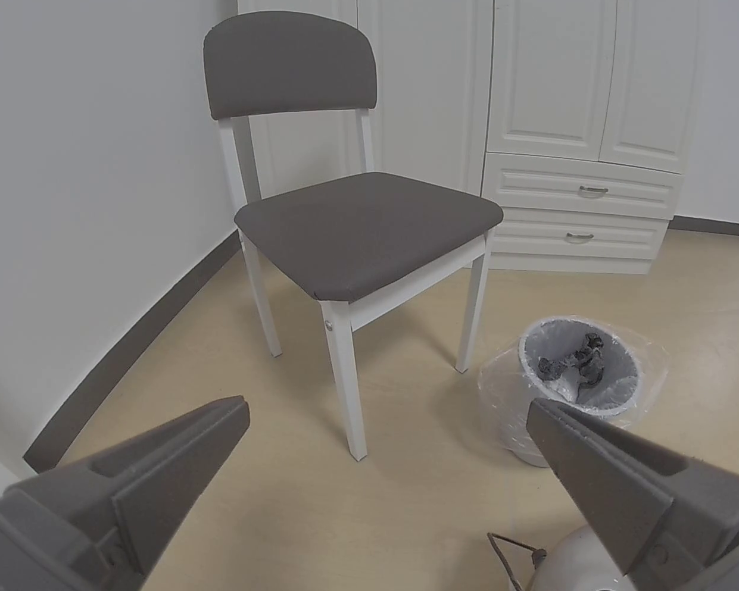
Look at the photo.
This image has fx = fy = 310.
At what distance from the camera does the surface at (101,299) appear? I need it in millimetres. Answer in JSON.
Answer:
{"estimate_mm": 659}
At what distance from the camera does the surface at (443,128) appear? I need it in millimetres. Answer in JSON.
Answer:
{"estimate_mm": 844}
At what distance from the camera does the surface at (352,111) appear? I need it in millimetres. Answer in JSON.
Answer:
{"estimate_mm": 854}
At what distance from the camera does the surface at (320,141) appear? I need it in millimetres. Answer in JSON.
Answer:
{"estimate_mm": 925}
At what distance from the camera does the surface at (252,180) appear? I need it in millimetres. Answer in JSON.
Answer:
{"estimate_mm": 1197}
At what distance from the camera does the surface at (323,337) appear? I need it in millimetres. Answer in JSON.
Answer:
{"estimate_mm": 883}
